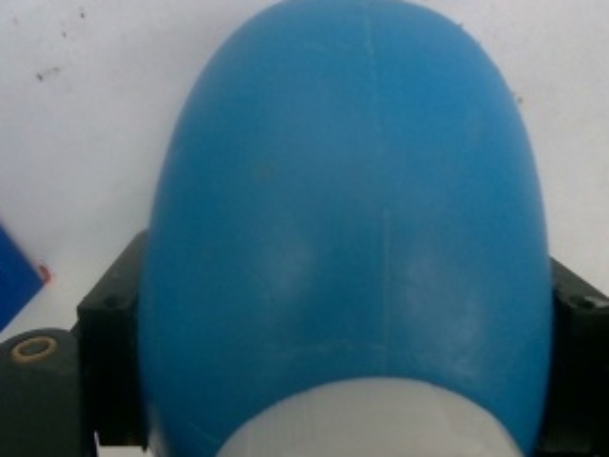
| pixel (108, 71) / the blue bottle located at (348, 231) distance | 169 mm. |
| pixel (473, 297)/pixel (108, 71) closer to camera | Pixel (473, 297). |
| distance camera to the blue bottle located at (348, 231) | 63 mm. |
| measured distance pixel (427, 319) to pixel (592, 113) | 198 mm. |
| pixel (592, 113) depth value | 214 mm. |
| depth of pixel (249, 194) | 65 mm. |
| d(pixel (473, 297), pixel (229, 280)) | 32 mm. |
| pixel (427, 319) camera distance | 61 mm. |
